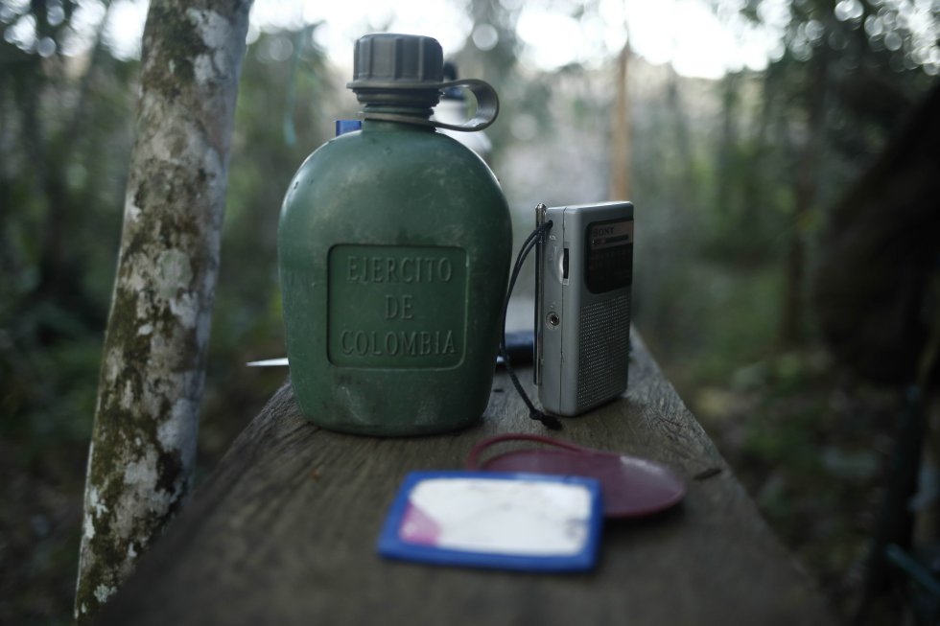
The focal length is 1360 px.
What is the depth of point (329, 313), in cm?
69.7
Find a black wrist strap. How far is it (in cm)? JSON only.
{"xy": [505, 307], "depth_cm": 72.1}
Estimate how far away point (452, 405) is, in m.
0.709
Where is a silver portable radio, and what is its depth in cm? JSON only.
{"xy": [583, 306], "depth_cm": 74.0}
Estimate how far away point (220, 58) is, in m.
0.779
